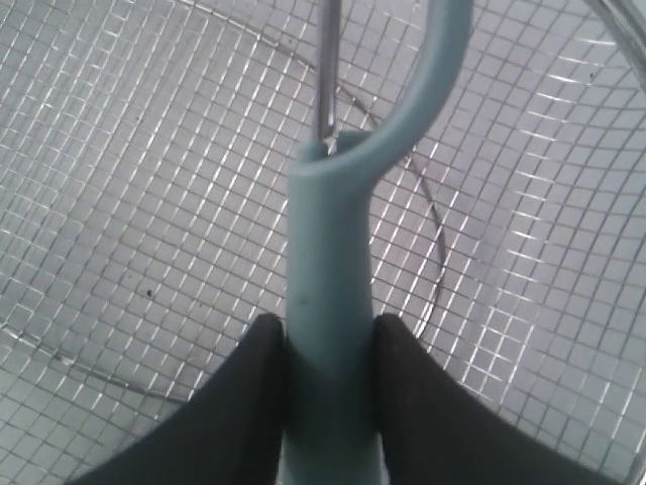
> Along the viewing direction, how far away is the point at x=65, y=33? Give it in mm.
It's 176 mm away.
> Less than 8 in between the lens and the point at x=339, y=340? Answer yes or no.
Yes
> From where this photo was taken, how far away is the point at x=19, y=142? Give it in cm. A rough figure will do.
Approximately 17 cm.
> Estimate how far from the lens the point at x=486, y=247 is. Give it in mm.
169 mm from the camera.
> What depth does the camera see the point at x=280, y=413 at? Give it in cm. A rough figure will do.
Close to 11 cm.
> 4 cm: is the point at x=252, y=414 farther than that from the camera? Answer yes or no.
Yes
